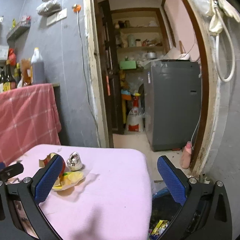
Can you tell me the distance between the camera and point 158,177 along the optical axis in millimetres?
759

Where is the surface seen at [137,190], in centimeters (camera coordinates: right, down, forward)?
(3.9, 14.0, 19.4)

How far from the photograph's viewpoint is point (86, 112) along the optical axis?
0.63 m

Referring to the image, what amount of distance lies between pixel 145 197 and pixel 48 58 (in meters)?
0.82

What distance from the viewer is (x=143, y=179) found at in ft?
0.73

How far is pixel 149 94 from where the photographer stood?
1.03m

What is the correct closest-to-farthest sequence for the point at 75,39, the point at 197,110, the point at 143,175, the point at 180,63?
the point at 143,175
the point at 75,39
the point at 180,63
the point at 197,110

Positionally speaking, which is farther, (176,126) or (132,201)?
(176,126)

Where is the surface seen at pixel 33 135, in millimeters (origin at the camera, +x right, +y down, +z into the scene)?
(-378, 66, 388)

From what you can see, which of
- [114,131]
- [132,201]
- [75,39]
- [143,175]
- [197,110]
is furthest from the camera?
[114,131]

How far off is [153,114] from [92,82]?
1.957 feet

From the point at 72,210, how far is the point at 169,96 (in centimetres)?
95.7

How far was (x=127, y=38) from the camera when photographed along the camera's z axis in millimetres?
1506

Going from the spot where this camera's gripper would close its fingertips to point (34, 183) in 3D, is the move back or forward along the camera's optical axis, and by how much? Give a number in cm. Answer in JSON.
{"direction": "back", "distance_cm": 7.5}

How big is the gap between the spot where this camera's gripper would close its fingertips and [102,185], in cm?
13.4

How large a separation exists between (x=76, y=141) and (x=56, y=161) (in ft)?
2.19

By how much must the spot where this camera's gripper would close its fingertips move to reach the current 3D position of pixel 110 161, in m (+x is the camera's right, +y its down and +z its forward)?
(-0.014, 0.072, 0.170)

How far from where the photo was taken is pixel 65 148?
367 mm

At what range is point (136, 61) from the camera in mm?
1536

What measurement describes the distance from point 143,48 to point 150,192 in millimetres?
1888

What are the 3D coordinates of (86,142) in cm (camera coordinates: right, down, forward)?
(-21.0, 14.5, 69.3)

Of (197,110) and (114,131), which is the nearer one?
(197,110)

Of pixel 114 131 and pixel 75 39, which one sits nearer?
pixel 75 39

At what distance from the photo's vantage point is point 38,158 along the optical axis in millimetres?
302

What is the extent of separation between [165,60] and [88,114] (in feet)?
2.40

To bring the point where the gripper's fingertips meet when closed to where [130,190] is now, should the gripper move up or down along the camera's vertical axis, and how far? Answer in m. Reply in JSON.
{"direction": "down", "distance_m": 0.101}

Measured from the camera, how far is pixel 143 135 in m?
1.42
